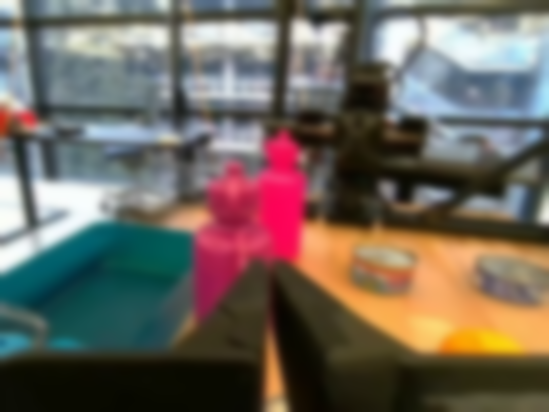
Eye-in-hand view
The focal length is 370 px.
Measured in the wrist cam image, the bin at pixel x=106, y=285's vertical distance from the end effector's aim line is 21 cm down.
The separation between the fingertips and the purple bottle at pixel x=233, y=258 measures 20 cm.
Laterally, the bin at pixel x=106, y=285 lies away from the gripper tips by 18 cm to the left.
